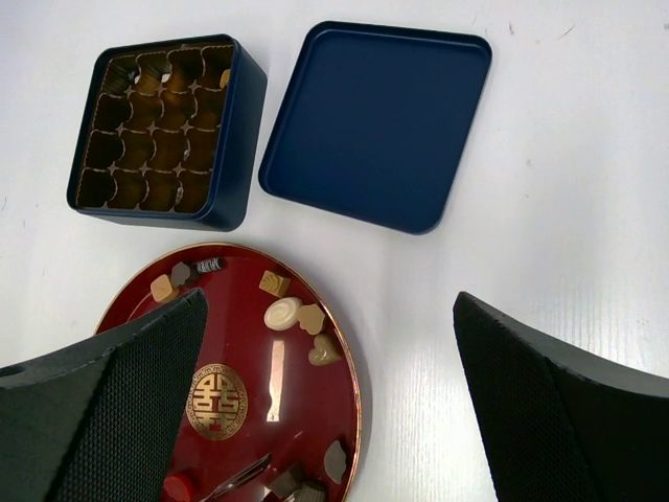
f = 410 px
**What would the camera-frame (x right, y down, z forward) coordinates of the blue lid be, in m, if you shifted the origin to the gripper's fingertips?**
(0.034, -0.124, 0.239)

